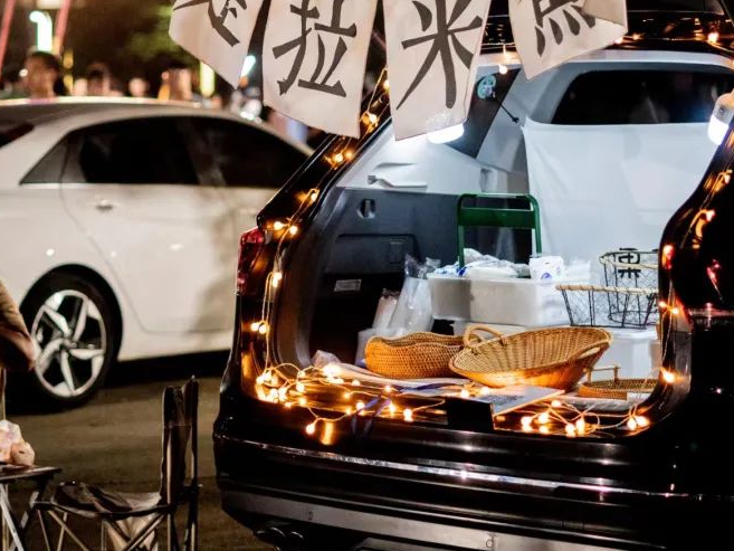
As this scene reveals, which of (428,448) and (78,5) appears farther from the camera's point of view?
(78,5)

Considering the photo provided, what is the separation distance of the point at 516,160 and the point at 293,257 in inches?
77.6

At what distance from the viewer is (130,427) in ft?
27.0

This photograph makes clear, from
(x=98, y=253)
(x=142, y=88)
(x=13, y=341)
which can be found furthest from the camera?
(x=142, y=88)

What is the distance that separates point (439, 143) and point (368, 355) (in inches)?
53.8

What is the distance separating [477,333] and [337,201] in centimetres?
69

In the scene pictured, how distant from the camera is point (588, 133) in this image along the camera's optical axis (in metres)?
6.96

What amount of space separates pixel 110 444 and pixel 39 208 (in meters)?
1.41

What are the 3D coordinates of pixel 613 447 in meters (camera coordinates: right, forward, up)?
(0.62, 4.18, -0.43)

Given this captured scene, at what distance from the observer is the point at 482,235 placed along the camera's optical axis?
6795 mm

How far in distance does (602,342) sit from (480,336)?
0.82 metres

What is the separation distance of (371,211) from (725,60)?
153 cm

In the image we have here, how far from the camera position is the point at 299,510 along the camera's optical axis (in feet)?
15.1

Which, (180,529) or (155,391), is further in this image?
(155,391)

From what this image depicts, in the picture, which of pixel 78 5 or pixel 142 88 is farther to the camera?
pixel 78 5

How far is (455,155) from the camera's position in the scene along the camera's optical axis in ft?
21.5

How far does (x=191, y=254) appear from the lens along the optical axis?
30.3 ft

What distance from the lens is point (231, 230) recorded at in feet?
31.0

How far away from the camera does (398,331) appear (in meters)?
5.82

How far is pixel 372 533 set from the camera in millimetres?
4494

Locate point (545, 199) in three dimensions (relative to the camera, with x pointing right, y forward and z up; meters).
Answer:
(0.75, 6.94, 0.32)

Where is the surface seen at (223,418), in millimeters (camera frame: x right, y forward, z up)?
(-431, 4943, -431)

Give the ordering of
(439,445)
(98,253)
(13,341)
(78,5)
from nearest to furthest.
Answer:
(439,445) → (13,341) → (98,253) → (78,5)
